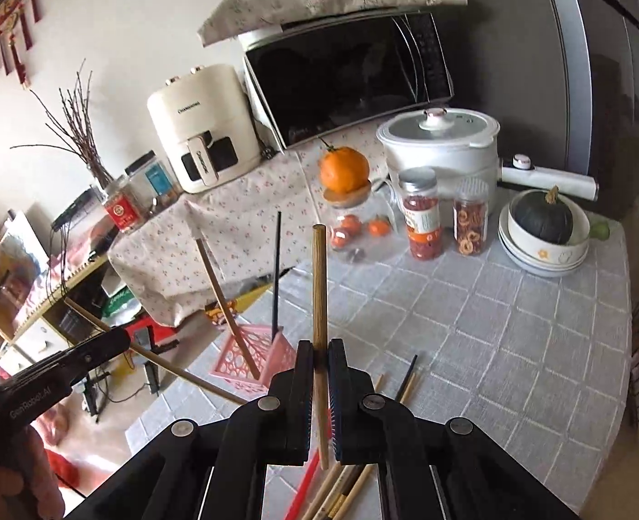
### Is the surface at column 482, row 97 at a shallower depth than the surface at column 359, row 302?
No

### does the camera sit more than 0.2m from the surface at column 434, row 260
Yes

### Along the viewing direction, how far away is the surface at column 262, row 94? Round it.
About 0.50m

